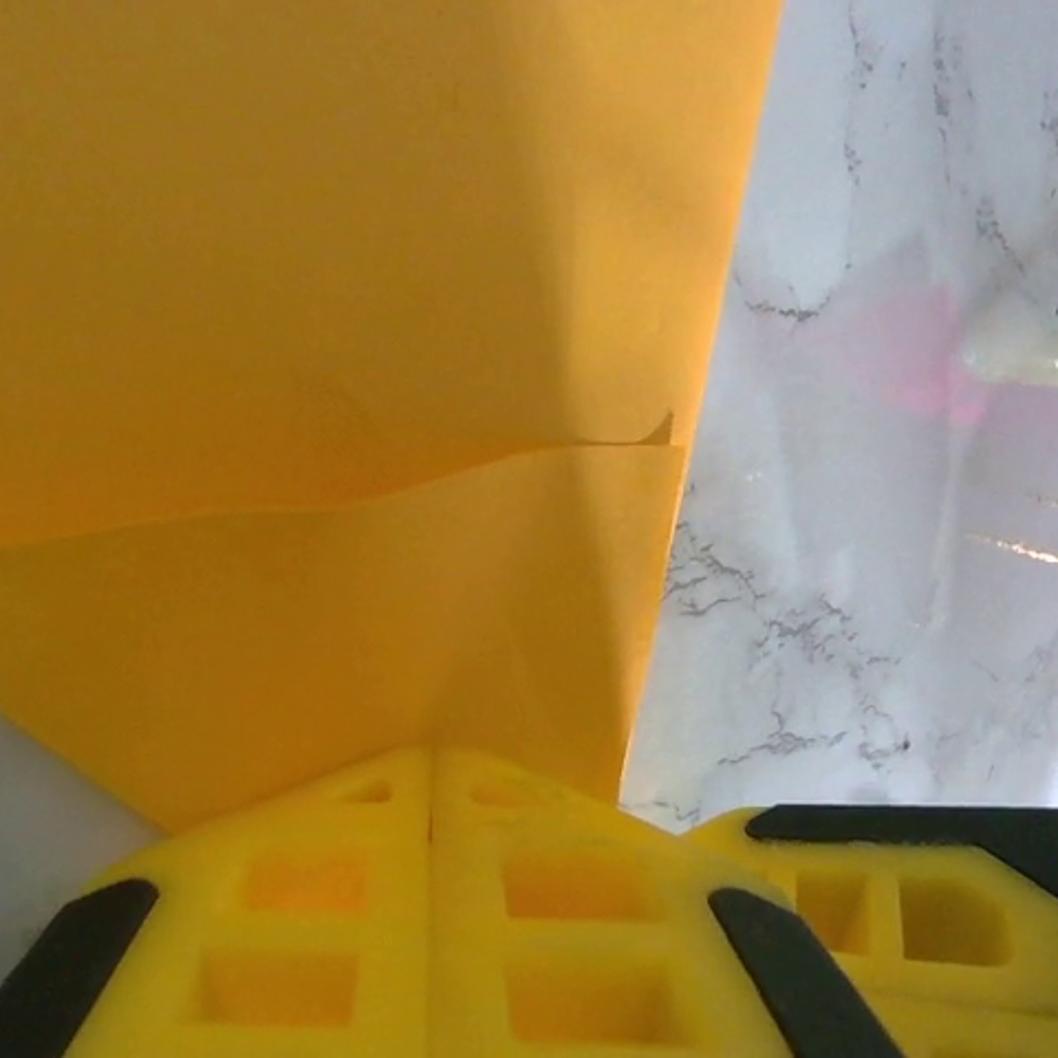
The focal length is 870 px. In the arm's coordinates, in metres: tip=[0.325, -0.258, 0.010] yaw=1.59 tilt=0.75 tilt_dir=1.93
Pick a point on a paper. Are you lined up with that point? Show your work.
Paper: at (228, 331)
Going straight down, the gripper lands at: (431, 794)
Gap right in the image ≈ -0.022 m
Gap up in the image ≈ 0.050 m
Image right, in the arm's axes = (cos(yaw), sin(yaw)) = (cos(1.59), sin(1.59)) = (-0.019, 1.000)
Image up, in the arm's axes = (-sin(yaw), cos(yaw)) = (-1.000, -0.019)
Move = gap right × image right + gap up × image up = -0.022 × (-0.019, 1.000) + 0.050 × (-1.000, -0.019) = (-0.050, -0.023) m
Target = tip + move = (0.325, -0.258) + (-0.050, -0.023) = (0.275, -0.281) m
Distance to move = √((-0.050)² + (-0.023)²) = 0.055 m
Lined up (within 0.02 m)? 0.055 ≥ 0.02, so no
